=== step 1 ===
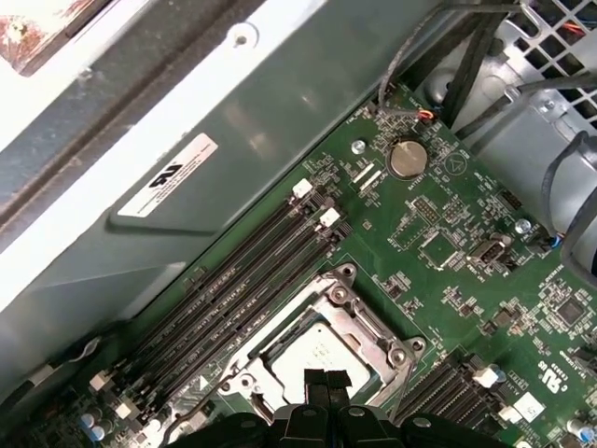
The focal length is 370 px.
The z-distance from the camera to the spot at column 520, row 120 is 218 mm.
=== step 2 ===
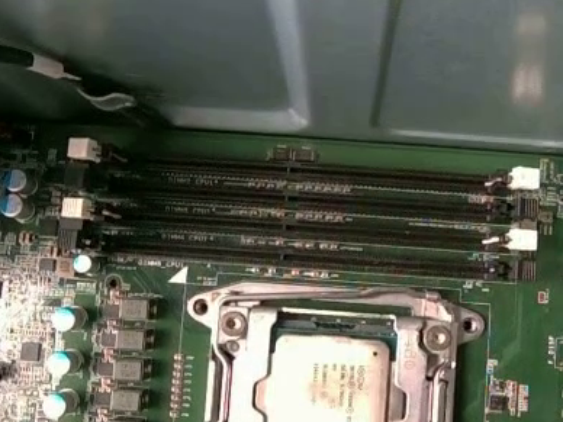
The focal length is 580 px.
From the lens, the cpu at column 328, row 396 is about 185 mm away.
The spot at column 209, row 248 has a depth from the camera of 203 mm.
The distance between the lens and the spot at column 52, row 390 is 204 mm.
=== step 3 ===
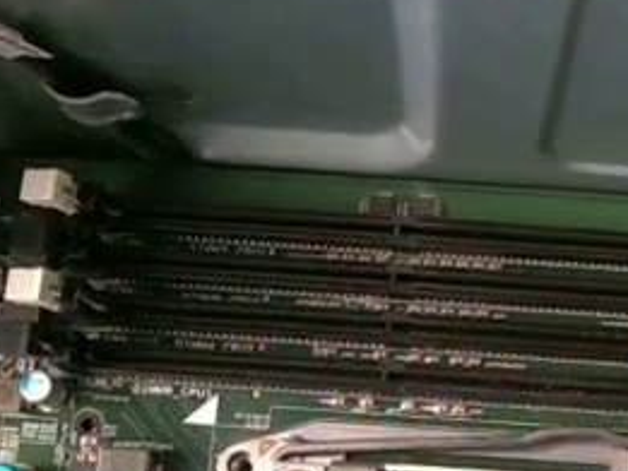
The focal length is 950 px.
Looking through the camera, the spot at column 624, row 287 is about 187 mm away.
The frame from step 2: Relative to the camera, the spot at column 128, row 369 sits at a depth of 195 mm.
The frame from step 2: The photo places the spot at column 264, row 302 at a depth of 200 mm.
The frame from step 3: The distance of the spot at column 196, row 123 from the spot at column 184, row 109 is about 6 mm.
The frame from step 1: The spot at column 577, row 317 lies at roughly 200 mm from the camera.
